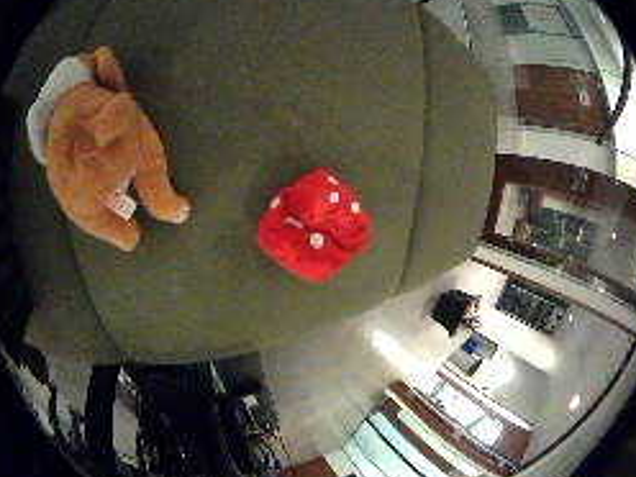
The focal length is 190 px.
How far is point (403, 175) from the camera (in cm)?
31.9
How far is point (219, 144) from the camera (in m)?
0.17
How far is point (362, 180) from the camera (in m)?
0.28
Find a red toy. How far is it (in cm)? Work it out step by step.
Location: (316, 224)
Edge pixels: (278, 263), (351, 190)
Apparent size = √((351 − 278)² + (263 − 190)²) = 103 px
Actual size ≈ 10.4 cm
Depth = focal length × actual size ÷ apparent size = 190 × 10.4 ÷ 103 = 19.2 cm
